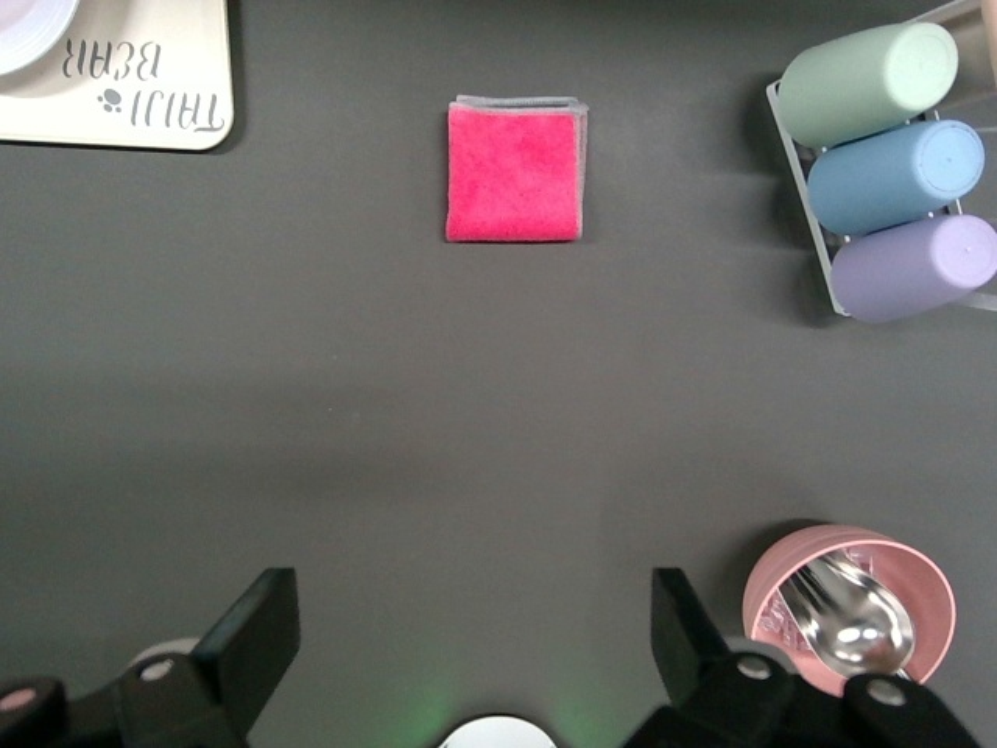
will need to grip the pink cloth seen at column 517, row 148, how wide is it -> Roughly 4.5 in.
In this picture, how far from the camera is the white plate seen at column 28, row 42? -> 19.8 in, roughly.
